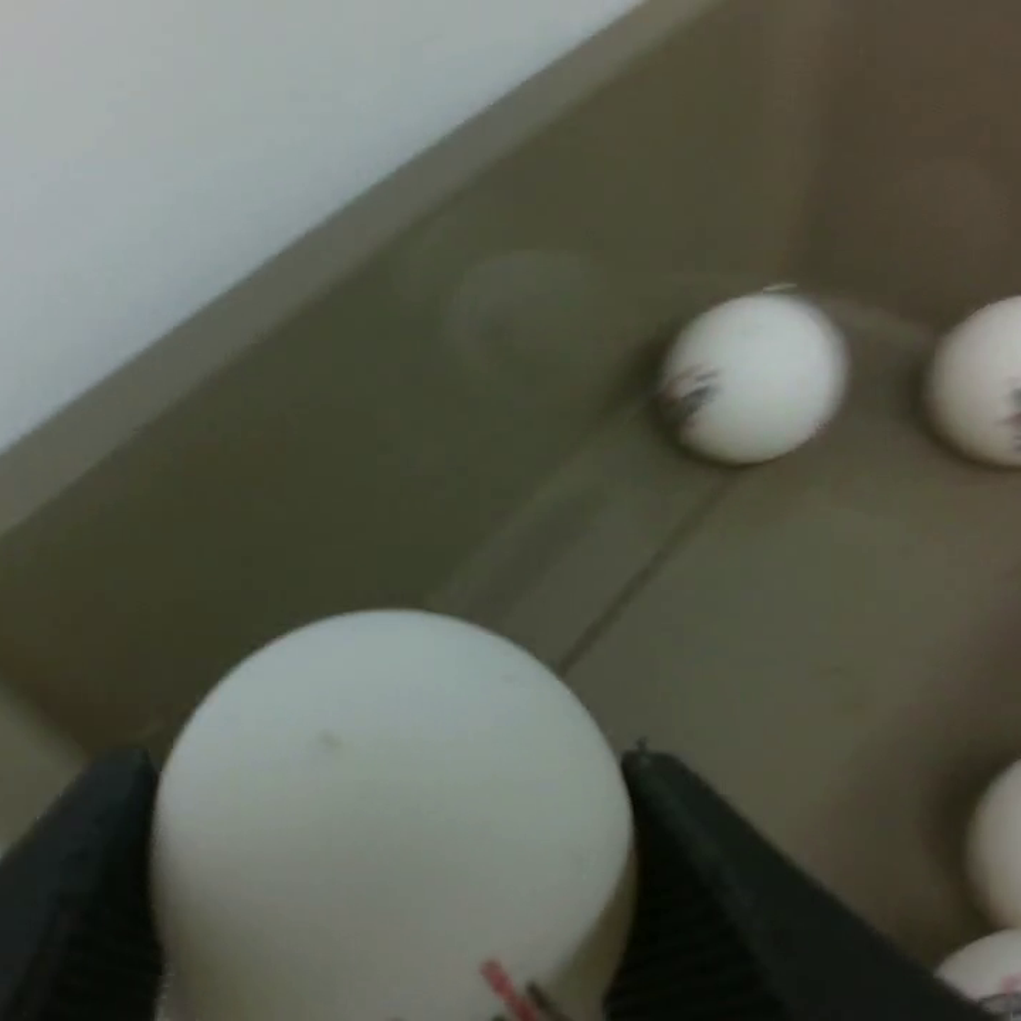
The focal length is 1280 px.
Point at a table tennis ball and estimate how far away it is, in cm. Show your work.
Pixel: (394, 813)
Opposite edges: (155, 816), (628, 816)
Size in the image = 628 − 155 = 473 px
Physical size ≈ 3.7 cm
Distance = focal length × physical size / size in the image = 1280 × 3.7 / 473 = 10.0 cm
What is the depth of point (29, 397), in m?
0.223
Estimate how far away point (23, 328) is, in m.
0.214
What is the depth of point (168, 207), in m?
0.225
